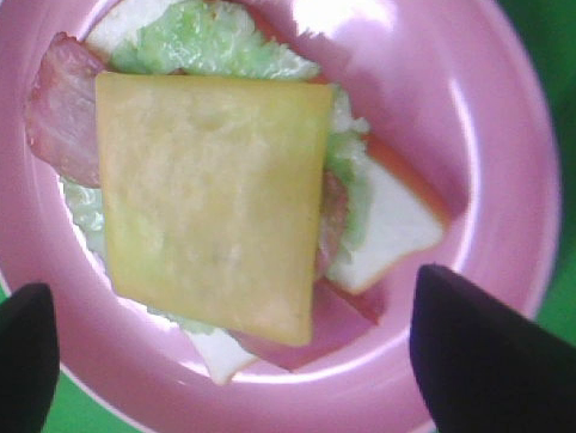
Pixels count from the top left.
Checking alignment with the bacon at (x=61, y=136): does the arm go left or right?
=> left
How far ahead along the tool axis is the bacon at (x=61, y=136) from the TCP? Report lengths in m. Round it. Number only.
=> 0.11
